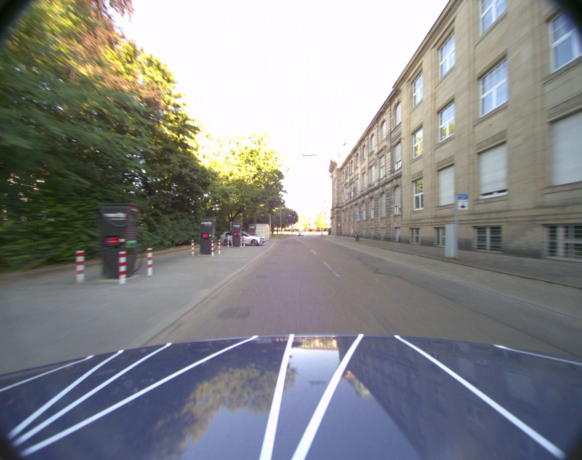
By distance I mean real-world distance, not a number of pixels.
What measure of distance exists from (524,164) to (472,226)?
3709 mm

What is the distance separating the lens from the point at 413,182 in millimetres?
18102

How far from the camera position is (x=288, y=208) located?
2742 inches

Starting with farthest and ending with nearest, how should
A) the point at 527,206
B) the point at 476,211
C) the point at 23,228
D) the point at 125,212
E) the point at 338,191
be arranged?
the point at 338,191
the point at 476,211
the point at 527,206
the point at 23,228
the point at 125,212

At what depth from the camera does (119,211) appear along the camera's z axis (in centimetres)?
615

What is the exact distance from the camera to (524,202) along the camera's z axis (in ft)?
29.7

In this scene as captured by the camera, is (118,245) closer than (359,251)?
Yes

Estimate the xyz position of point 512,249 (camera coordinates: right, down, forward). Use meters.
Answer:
(10.21, 0.80, 9.46)

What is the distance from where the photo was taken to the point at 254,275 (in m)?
7.76

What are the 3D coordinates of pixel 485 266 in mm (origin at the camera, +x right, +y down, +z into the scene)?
(7867, 1413, 8328)

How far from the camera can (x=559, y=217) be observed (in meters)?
7.84

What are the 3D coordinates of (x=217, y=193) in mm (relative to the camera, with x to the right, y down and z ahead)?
(-6682, -3425, 18340)

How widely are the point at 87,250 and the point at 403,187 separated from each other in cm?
2261

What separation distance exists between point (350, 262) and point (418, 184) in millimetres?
12787

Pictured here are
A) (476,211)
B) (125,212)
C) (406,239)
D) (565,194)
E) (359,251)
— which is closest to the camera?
(125,212)

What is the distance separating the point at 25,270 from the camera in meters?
6.82

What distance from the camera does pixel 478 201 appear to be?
11647 mm

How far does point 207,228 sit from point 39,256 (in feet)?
21.8

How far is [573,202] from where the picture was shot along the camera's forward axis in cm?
756

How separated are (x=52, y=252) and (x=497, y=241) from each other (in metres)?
21.7

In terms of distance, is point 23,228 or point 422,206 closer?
point 23,228

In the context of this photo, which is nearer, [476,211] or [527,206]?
[527,206]

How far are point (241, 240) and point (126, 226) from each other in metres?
12.4
